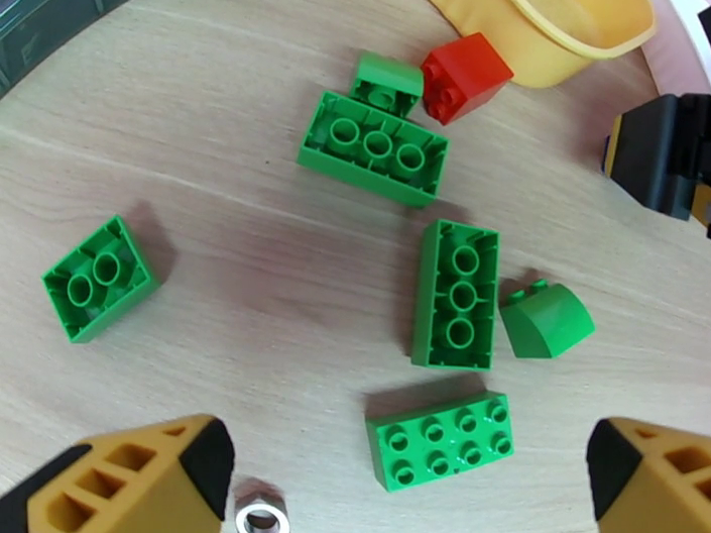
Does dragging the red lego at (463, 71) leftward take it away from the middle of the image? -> no
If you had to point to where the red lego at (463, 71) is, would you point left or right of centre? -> right
